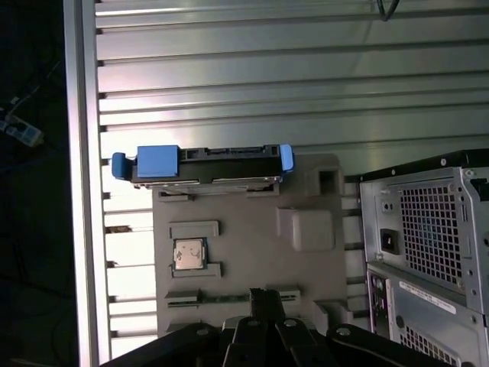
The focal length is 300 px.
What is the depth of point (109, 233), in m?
0.35
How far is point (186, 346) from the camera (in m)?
0.10
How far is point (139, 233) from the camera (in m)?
0.35
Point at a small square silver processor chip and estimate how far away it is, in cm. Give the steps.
Pixel: (189, 255)
Opposite edges: (173, 254), (204, 254)
Apparent size = 204 - 173 = 31 px
Physical size: about 3.4 cm
Depth = focal length * physical size / apparent size = 300 * 3.4 / 31 = 32.9 cm
